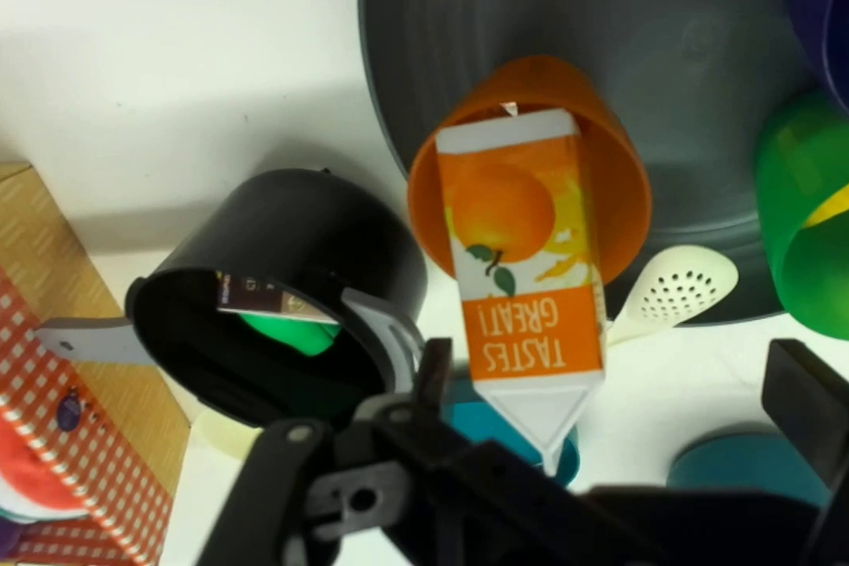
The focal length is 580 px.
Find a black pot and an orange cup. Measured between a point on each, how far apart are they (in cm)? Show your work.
Black pot: at (299, 233), depth: about 23.7 cm
Orange cup: at (540, 83), depth: about 18.0 cm
Difference in the image plane: about 10.3 cm
Depth difference = 23.7 - 18.0 = 5.7 cm
Total distance = sqrt(difference in the image plane^2 + depth difference^2) = sqrt(10.3^2 + 5.7^2) = 11.8 cm
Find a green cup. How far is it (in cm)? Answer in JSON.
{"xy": [840, 262], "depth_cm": 22.6}
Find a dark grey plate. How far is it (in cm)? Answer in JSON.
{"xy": [693, 65], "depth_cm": 23.4}
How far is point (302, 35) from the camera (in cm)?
24.4
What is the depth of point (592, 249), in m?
0.170
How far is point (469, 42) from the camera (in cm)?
23.3
